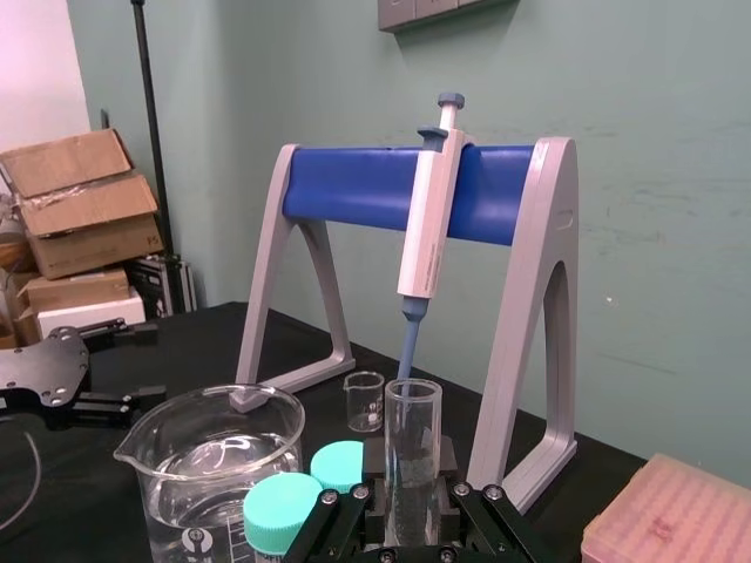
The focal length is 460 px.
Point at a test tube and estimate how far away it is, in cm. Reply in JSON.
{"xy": [411, 495], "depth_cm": 14.6}
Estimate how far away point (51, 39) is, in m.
2.116
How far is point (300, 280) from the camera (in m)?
1.251
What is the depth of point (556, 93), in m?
0.668
